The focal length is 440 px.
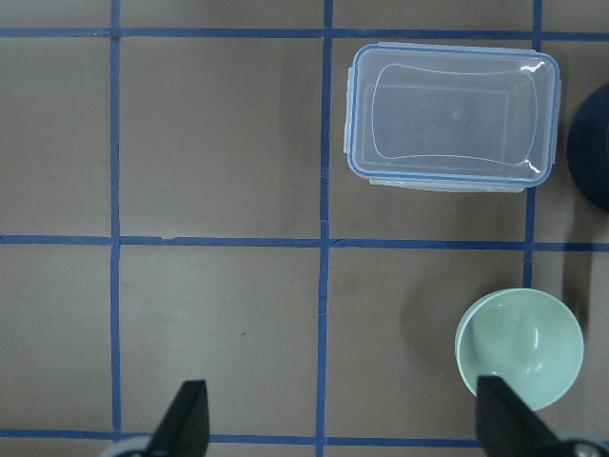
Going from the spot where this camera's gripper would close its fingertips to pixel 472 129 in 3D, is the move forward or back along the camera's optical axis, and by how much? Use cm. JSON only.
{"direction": "forward", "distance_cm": 27.4}

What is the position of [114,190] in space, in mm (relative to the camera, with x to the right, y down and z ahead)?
(-229, -40, 514)

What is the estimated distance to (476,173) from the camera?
1.418ft

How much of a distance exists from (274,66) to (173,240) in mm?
233

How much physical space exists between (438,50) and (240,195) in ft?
0.854

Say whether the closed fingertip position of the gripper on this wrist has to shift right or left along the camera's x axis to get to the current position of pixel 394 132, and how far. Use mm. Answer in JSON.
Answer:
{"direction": "right", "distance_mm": 71}

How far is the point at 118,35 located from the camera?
19.81 inches

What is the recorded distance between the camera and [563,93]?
50.1cm

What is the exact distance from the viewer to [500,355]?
0.517 meters

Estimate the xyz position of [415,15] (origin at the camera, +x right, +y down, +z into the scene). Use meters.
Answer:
(0.119, -0.238, 0.498)

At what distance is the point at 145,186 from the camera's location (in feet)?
1.685

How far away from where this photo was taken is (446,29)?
499 millimetres

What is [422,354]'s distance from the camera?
0.522 meters

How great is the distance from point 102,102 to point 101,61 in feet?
0.153

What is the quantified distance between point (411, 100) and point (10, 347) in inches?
21.37

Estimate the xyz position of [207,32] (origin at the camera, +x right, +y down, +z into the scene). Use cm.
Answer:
(-11.7, -22.0, 50.2)

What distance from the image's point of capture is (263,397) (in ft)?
1.732

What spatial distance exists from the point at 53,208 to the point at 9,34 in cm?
20.6

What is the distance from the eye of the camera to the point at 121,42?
1.653ft

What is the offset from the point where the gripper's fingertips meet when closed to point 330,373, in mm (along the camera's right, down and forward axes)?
(14, 117, 365)

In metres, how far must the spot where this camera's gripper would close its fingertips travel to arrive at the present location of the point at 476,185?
0.331

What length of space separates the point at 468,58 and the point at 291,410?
435mm
